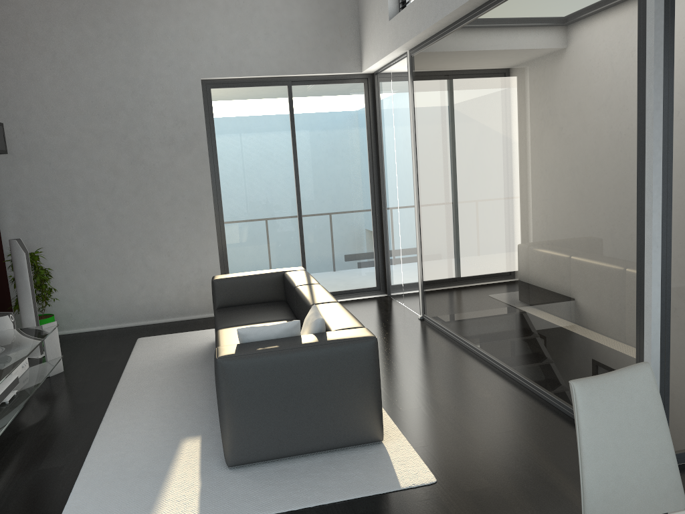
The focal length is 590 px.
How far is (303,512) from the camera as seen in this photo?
112 inches

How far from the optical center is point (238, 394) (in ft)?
10.6

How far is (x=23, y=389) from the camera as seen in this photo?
4.47 metres

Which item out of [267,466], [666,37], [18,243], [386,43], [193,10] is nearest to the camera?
[666,37]

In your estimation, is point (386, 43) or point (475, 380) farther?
point (386, 43)

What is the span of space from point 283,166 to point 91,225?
2239 millimetres

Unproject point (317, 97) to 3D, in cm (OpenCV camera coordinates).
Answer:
(-30, -189, 702)

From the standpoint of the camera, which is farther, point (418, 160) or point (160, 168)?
point (160, 168)

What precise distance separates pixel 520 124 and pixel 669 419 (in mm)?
1986

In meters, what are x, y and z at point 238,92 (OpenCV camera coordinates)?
(-1.19, -1.89, 6.79)

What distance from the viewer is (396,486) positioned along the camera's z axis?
3.01m

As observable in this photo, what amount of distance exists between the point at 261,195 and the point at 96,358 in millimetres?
2575

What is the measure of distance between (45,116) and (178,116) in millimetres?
1358

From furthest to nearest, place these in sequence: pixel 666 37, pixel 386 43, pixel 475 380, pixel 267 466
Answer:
pixel 386 43 > pixel 475 380 > pixel 267 466 > pixel 666 37

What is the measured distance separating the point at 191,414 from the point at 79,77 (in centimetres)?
412

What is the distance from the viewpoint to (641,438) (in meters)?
1.75

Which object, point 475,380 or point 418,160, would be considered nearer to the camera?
point 475,380

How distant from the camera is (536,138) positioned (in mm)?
3739

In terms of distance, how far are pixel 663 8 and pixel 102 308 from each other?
237 inches

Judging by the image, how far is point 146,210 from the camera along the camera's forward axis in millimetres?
6642

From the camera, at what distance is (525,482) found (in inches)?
117

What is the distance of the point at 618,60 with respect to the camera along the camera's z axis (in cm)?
294

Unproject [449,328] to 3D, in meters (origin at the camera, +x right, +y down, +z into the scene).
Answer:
(0.99, 0.67, 5.49)
